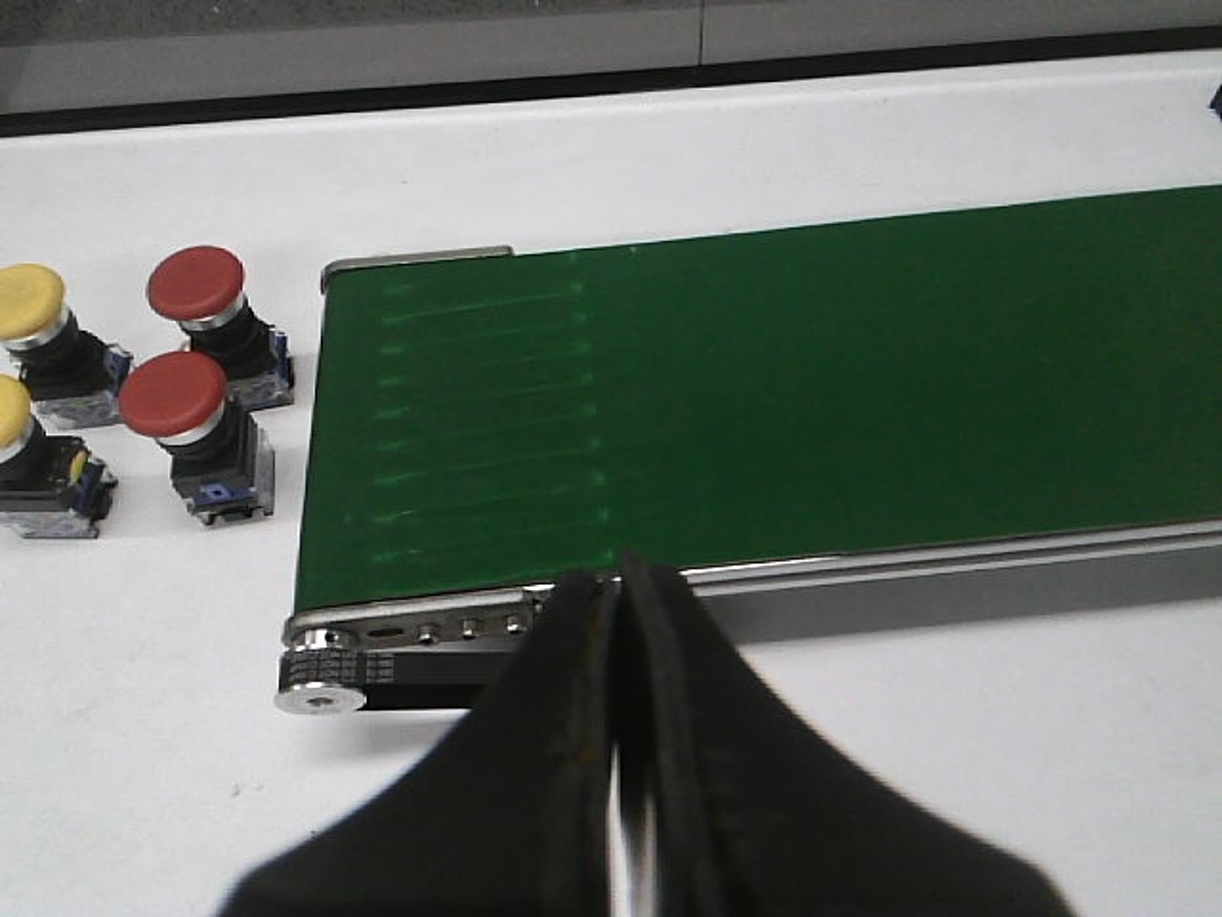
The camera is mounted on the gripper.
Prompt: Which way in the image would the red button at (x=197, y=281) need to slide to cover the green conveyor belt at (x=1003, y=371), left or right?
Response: Right.

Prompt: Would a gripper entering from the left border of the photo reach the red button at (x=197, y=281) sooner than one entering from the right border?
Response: Yes.

